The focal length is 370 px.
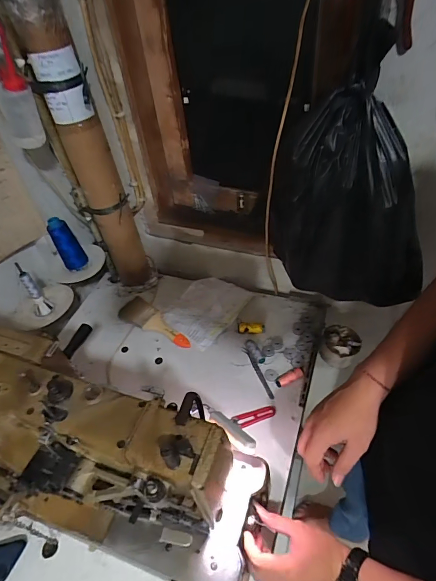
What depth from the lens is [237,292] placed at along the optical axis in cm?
92.2

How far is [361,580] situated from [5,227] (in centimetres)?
80.3

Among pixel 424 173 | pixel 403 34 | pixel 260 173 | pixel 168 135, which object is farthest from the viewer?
pixel 260 173

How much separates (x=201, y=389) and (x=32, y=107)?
577 millimetres

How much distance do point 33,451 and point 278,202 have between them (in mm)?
511

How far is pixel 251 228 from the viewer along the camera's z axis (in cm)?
83.5

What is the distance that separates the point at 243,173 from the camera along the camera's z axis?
1250 mm

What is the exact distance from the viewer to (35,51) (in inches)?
23.13

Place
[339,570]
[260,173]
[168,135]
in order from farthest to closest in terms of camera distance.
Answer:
[260,173] > [168,135] > [339,570]

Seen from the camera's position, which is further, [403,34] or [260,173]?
[260,173]

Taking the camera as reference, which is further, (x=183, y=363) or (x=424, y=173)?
(x=183, y=363)

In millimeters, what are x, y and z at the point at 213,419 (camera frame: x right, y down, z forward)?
(-6, 178, 516)

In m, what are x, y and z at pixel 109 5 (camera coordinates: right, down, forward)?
(-0.152, -0.400, 0.525)

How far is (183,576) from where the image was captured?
0.479 m

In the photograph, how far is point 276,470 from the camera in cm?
63.4

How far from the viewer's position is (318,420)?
0.506 m

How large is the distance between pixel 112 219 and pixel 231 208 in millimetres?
289

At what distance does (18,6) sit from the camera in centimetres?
52.5

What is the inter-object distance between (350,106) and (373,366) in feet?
1.214

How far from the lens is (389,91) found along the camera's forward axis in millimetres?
570

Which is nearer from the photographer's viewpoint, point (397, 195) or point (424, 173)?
point (397, 195)

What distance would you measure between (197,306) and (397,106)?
1.815 ft

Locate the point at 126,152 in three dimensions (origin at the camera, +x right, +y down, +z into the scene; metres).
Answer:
(-0.192, -0.290, 0.785)
